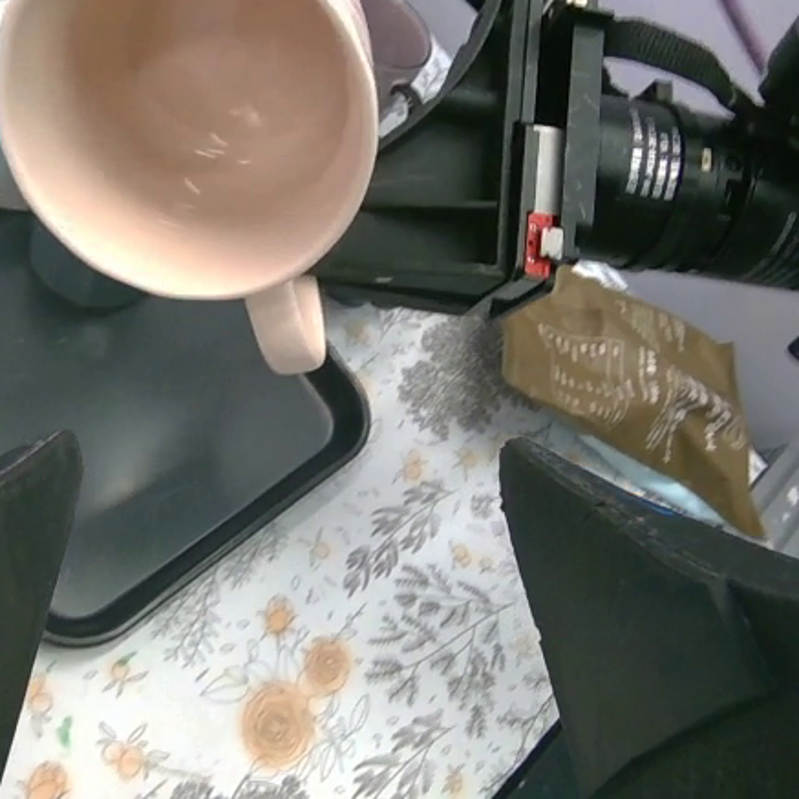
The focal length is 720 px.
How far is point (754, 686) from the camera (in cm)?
6.8
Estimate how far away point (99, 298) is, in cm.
42.8
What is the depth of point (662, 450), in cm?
51.8
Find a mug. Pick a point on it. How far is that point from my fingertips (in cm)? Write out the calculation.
Where the fingertips would meet: pixel (288, 453), depth ≈ 14.9 cm
Mug: pixel (185, 95), depth ≈ 19.7 cm
Forward = object depth - fingertip depth = 19.7 - 14.9 = 4.8 cm
Right of the fingertips ≈ -2.9 cm
Down from the fingertips ≈ -9.3 cm
Straight-line distance = √(forward² + right² + down²) = √(4.8² + (-2.9)² + (-9.3)²) = 10.9 cm
